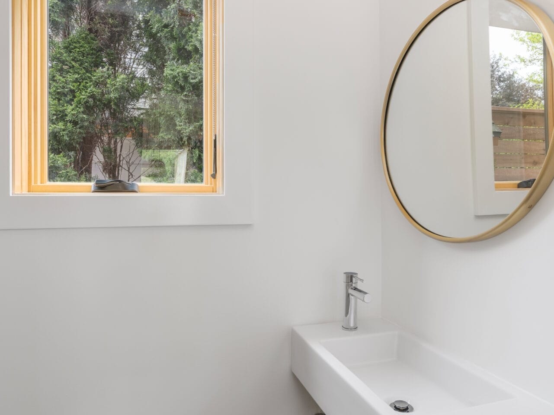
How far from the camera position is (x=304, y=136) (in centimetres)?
128

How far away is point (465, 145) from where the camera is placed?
96cm

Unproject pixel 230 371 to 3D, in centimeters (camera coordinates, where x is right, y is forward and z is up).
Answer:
(-15, 122, -52)

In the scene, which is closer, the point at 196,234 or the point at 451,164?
the point at 451,164

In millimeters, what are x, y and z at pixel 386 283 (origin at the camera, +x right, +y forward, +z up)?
(388, 1349, -268)

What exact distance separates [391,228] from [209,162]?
26.1 inches

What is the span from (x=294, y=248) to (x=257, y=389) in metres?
0.47

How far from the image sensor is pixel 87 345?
3.64 feet

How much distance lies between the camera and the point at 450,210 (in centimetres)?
101

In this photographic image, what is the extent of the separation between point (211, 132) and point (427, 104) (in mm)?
684

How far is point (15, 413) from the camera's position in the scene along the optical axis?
1.07 meters

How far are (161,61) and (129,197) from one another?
476mm

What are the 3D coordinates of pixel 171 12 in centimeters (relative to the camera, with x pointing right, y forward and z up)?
(-35, 126, 65)

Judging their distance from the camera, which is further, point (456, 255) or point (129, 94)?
point (129, 94)

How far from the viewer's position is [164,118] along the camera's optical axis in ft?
4.14

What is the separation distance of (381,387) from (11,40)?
141cm

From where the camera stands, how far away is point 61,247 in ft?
3.57

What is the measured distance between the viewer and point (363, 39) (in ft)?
4.45

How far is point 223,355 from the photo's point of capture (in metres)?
1.21

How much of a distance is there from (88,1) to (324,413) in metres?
1.55
